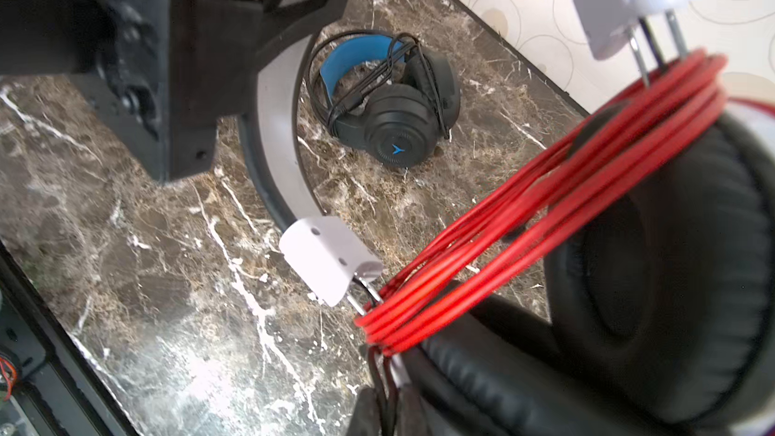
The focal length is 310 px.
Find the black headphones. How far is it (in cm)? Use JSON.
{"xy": [412, 108], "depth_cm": 36.2}
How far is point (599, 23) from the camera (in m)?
0.11
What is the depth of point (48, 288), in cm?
36.2
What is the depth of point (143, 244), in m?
0.38
